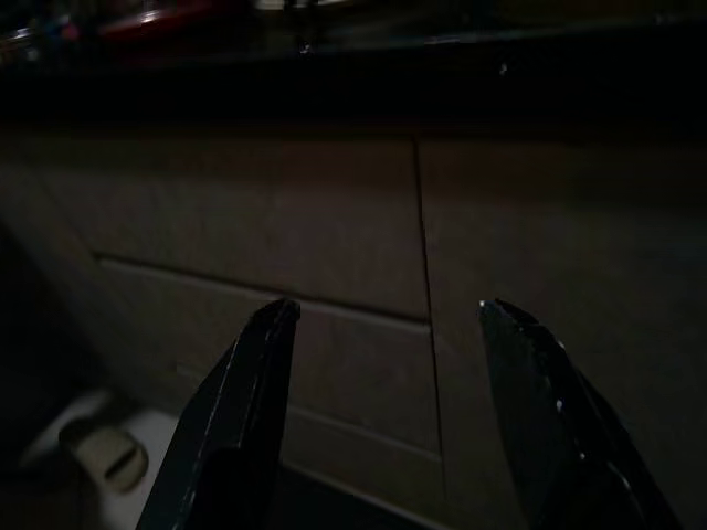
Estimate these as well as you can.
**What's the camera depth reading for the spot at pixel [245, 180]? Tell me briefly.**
The camera is 0.38 metres from the spot at pixel [245, 180].

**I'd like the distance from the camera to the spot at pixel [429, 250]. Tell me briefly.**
The spot at pixel [429, 250] sits about 0.35 metres away.

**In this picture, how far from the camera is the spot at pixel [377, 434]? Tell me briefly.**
The depth is 0.55 metres.

